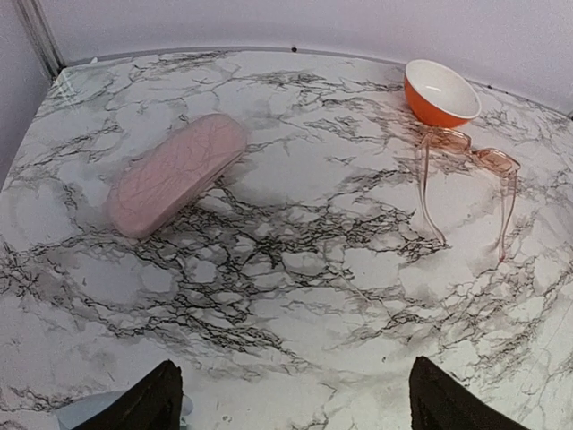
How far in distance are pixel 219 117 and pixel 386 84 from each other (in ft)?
0.866

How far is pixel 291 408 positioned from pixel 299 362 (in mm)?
40

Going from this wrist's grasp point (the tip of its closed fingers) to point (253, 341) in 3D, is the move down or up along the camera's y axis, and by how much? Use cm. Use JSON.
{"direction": "down", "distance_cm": 4.8}

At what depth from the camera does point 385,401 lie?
225 mm

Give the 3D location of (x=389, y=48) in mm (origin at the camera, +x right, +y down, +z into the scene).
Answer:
(167, -298, 448)

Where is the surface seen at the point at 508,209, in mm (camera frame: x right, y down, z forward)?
(293, -16, 338)

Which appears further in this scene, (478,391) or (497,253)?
(497,253)

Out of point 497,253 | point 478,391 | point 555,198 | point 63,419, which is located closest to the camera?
point 63,419

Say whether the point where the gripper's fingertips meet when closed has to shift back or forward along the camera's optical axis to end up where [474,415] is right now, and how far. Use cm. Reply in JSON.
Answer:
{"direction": "back", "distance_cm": 3.9}

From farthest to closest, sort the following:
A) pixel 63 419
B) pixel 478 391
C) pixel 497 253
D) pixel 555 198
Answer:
1. pixel 555 198
2. pixel 497 253
3. pixel 478 391
4. pixel 63 419

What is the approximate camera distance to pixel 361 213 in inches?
11.99

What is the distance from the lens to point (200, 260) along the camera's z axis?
264mm

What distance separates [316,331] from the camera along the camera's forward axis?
248mm

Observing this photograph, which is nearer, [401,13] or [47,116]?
[47,116]

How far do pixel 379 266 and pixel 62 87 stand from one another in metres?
0.517

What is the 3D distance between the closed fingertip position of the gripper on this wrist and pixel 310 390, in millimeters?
159

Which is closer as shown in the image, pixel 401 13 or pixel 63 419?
pixel 63 419

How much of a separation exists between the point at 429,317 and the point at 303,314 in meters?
0.124

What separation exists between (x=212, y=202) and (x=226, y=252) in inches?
2.16

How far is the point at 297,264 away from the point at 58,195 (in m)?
0.278

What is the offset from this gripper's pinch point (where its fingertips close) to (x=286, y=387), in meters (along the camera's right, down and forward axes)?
(-0.006, 0.084, 0.132)

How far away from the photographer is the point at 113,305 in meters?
0.235

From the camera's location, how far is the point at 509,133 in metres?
0.414

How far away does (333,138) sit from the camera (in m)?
0.346

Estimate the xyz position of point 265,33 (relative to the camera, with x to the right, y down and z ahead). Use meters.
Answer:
(-0.043, -0.300, 0.421)

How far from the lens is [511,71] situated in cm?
45.7

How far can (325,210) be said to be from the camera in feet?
0.990
